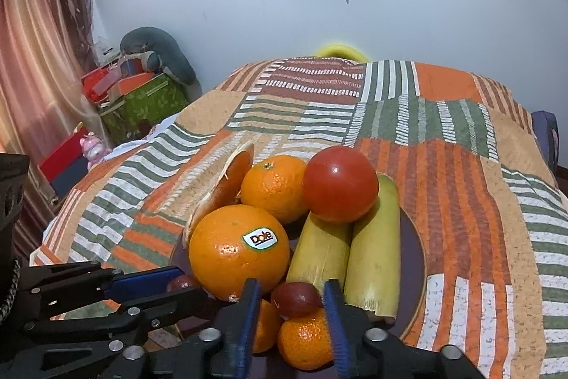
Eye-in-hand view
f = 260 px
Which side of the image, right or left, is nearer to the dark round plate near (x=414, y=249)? Right
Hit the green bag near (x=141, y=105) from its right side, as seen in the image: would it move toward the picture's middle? No
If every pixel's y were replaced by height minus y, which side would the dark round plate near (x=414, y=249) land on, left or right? Right
